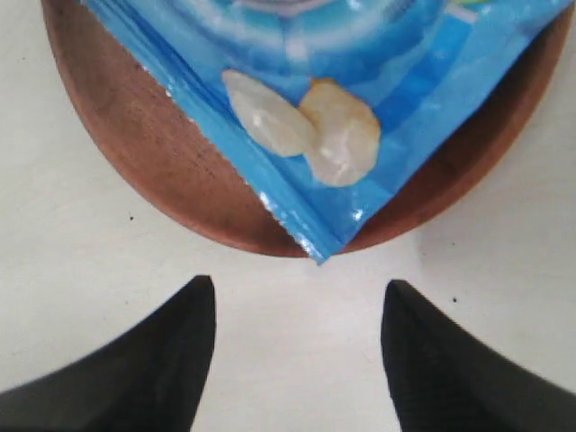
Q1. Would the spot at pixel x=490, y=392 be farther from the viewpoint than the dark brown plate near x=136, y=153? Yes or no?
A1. no

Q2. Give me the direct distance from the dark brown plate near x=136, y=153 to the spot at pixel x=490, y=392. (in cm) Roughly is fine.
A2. 13 centimetres

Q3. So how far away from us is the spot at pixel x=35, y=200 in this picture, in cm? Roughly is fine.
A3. 20 centimetres

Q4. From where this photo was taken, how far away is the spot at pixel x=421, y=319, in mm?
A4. 93 millimetres

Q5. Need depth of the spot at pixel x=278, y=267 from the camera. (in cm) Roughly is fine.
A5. 16 centimetres

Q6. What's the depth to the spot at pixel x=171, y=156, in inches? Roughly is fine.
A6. 6 inches

